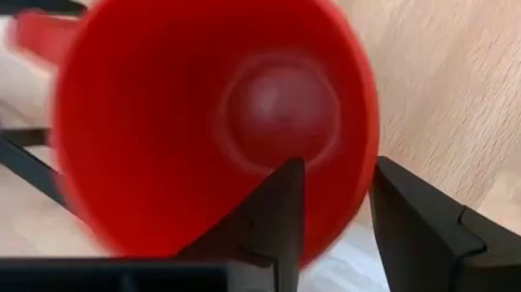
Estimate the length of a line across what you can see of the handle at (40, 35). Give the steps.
Physical span ≈ 1.2 cm
Edges: (32, 52), (50, 16)
Span in pixels = sqrt((50 - 32)^2 + (52 - 16)^2) = 40 px
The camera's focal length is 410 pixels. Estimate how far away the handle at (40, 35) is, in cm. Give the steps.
Distance from the camera = focal length * physical span / span in pixels = 410 * 1.2 / 40 = 12.3 cm
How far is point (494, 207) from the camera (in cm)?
31.4
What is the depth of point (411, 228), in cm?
7.7
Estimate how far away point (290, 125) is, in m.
0.17
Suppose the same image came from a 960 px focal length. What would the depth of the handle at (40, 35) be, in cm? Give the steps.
Distance from the camera = focal length * physical span / span in pixels = 960 * 1.2 / 40 = 28.8 cm
